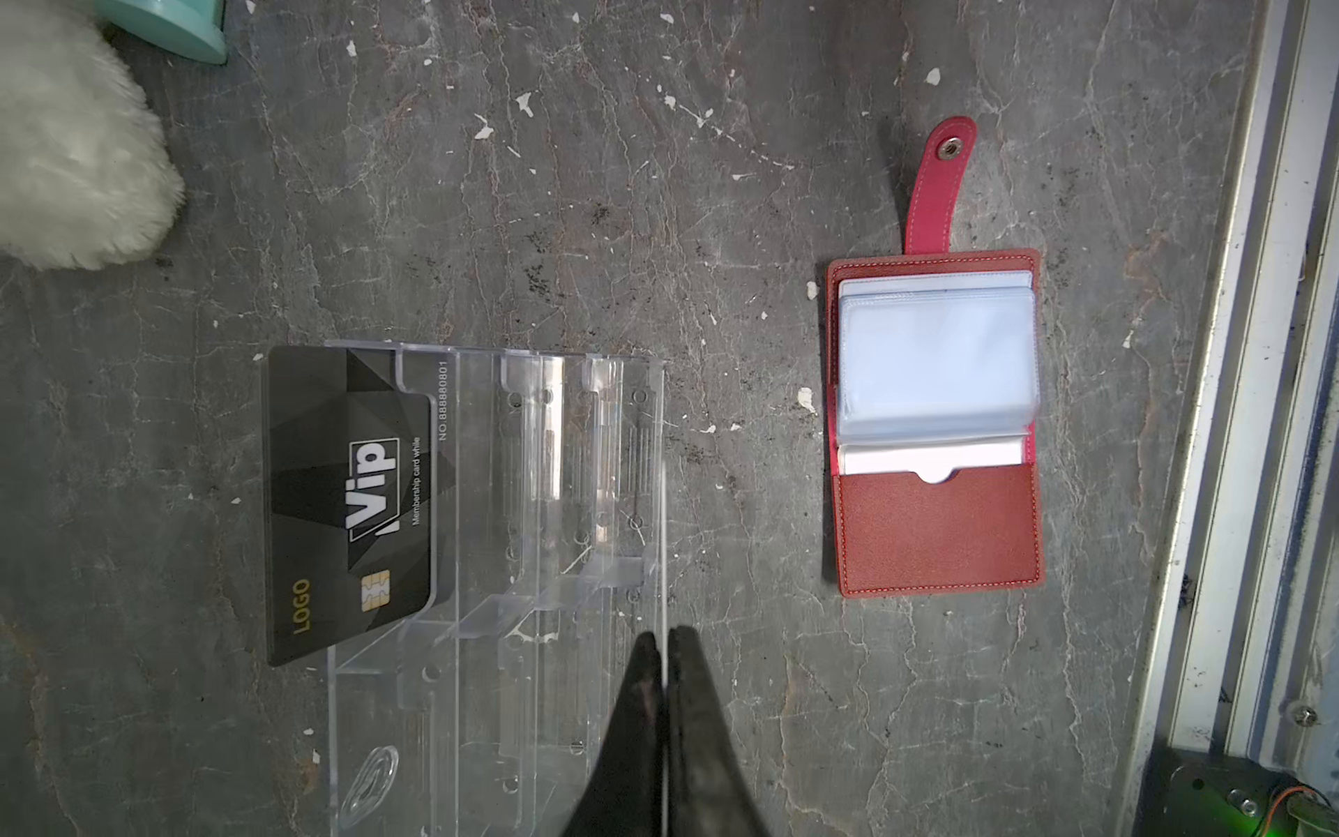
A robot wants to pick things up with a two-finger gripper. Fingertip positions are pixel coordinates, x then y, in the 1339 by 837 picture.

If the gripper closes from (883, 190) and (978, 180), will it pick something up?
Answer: Yes

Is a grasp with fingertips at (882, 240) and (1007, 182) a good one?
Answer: No

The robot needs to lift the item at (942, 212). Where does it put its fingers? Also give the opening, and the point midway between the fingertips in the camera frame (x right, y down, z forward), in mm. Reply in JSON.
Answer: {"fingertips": [[886, 193], [976, 182]], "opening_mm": 44, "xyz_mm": [127, -95, 227]}

